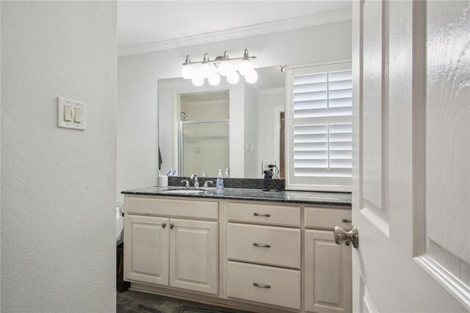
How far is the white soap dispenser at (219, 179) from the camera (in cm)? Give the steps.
Opposite edges: (220, 169), (219, 189)
Physical span ≈ 19.4 cm
Span in pixels = √((220 - 219)² + (189 - 169)²) = 20 px
Focal length ≈ 260 px
Distance from the camera = focal length × physical span / span in pixels = 260 × 19.4 / 20 = 252.2 cm
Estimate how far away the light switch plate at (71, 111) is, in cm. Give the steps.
Opposite edges: (70, 99), (70, 128)
Physical span ≈ 10.6 cm
Span in pixels = 128 - 99 = 29 px
Distance from the camera = focal length × physical span / span in pixels = 260 × 10.6 / 29 = 95.0 cm
